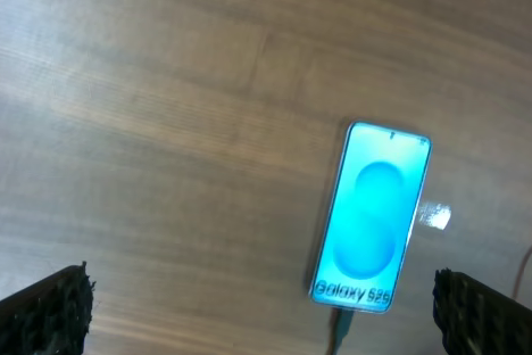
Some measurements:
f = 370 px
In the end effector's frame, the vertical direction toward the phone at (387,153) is down.
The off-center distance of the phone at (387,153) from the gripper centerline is 9.1 cm to the right.
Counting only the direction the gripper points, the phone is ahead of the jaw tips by 18.8 cm.
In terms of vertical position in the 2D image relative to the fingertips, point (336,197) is further up.
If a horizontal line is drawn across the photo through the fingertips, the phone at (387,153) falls above it.
